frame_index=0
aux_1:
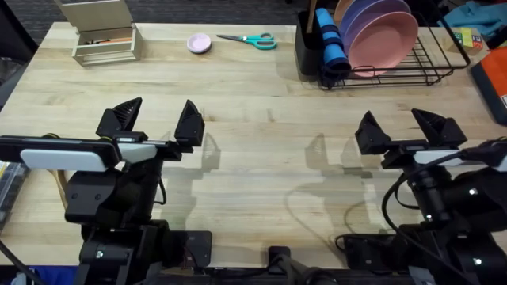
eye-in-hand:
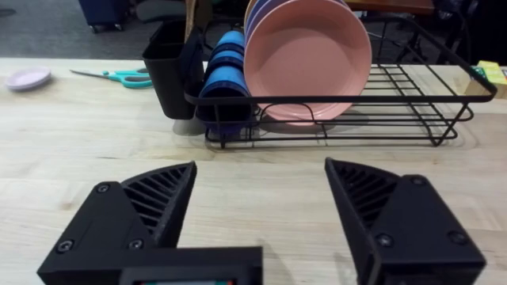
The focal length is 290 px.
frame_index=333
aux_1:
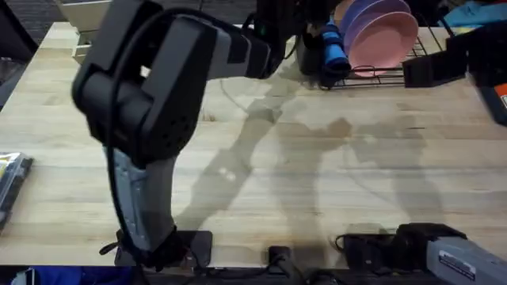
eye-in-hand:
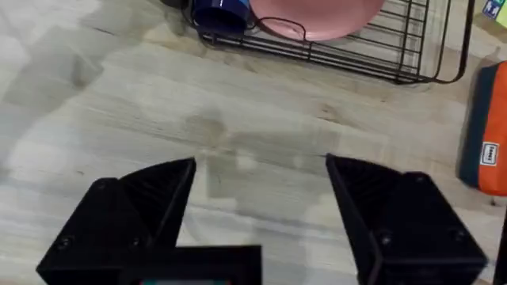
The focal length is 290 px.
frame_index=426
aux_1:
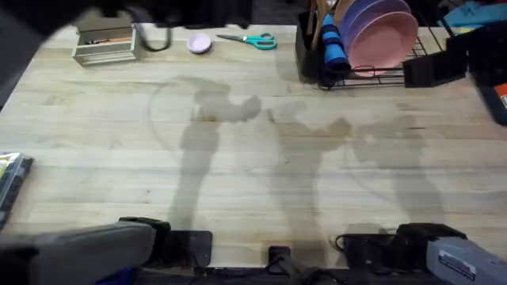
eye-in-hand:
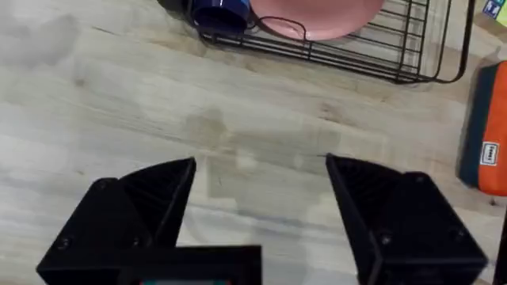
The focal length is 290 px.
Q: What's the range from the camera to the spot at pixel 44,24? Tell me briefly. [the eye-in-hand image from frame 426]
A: Somewhere near 421 millimeters.
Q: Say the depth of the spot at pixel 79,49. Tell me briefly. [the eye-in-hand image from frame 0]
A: Depth: 2614 millimeters.
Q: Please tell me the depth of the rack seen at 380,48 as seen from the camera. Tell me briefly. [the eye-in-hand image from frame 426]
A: 483 millimeters, roughly.
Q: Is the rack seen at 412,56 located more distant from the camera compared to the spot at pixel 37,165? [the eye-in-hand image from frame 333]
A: yes
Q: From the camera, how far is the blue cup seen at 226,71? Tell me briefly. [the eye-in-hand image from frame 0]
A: Roughly 408 millimeters from the viewpoint.
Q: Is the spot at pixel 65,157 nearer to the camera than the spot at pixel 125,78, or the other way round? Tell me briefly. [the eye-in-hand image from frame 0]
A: The spot at pixel 65,157.
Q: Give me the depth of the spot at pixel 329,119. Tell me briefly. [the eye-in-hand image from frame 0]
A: Maybe 415 millimeters.
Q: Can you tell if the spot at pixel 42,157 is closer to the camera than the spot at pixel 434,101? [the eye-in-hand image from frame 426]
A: yes
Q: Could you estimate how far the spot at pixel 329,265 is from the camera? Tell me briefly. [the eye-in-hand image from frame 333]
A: About 465 millimeters from the camera.
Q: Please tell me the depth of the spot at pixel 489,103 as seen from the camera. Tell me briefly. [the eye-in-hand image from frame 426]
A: Depth: 473 millimeters.
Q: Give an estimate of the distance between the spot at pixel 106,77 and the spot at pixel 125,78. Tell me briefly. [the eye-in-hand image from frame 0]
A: 58 millimeters or so.
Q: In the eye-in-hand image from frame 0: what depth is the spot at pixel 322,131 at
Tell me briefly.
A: Looks like 444 millimeters.
